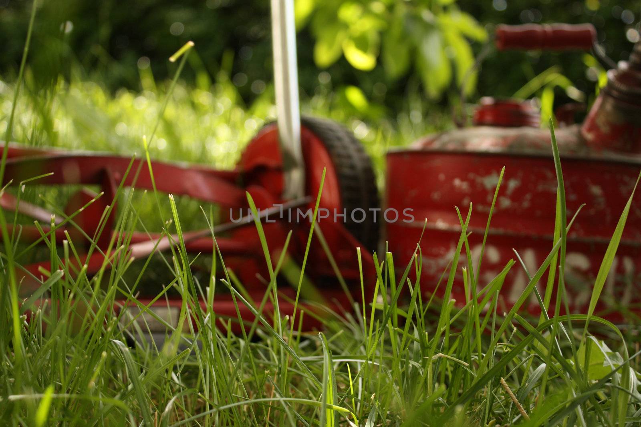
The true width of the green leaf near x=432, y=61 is 4.0 centimeters.
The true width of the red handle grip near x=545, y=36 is 2.4 centimeters.
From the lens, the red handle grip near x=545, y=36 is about 89.4 centimeters away.
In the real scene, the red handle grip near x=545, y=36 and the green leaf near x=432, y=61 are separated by 30.0 centimeters, point to point.
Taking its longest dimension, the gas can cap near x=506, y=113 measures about 6.4 centimeters.
